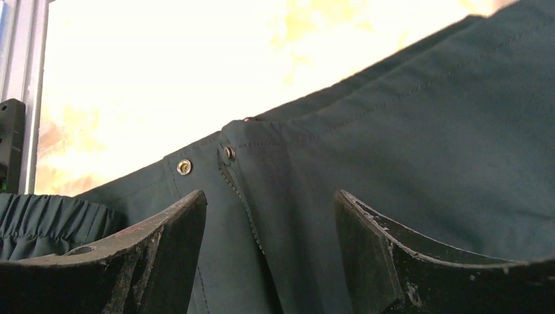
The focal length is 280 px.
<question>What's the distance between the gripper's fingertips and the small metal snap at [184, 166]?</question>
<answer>8.1 cm.</answer>
